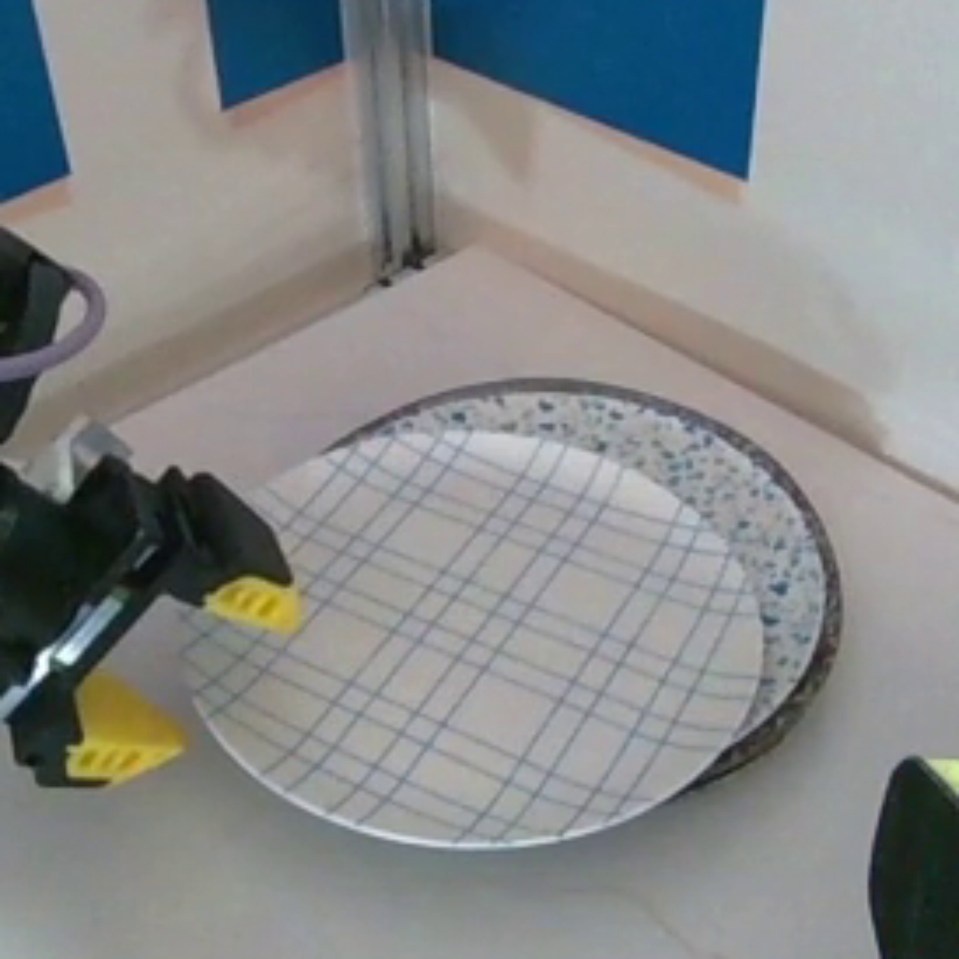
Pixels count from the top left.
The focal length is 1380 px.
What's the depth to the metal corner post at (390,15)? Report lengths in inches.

approximately 34.7 inches

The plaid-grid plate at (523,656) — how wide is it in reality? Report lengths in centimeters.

approximately 25.1 centimeters

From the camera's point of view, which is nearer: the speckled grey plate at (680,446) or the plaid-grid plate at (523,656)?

the plaid-grid plate

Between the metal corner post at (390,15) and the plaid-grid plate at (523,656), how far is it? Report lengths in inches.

approximately 17.7 inches

